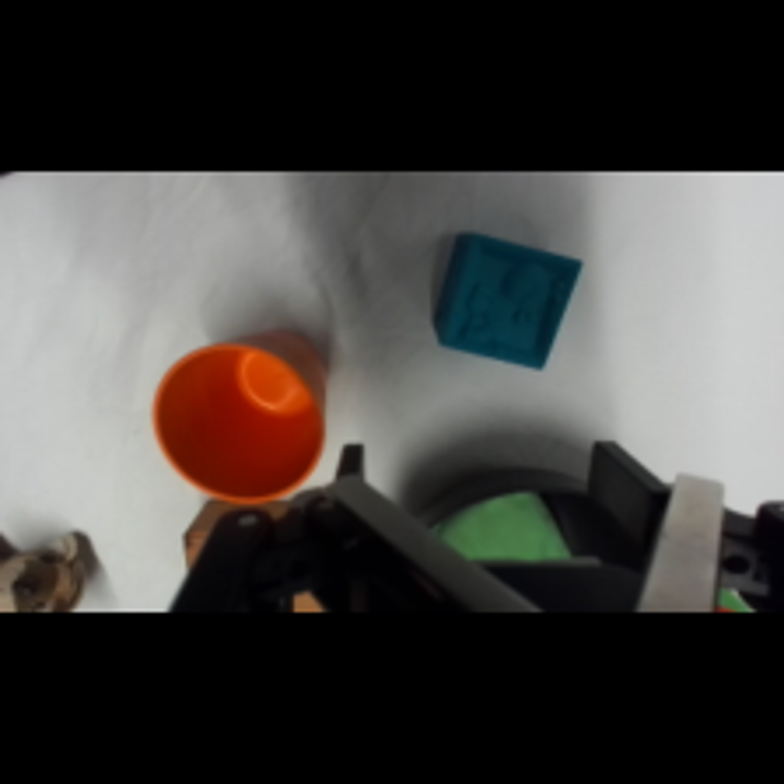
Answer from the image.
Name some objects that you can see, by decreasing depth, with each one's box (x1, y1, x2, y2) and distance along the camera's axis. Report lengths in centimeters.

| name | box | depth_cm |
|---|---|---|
| brown wooden block | [186, 500, 322, 612] | 28.4 |
| brown figurine | [0, 532, 91, 612] | 27.9 |
| green object | [434, 494, 570, 564] | 27.2 |
| orange cup | [154, 332, 326, 504] | 25.3 |

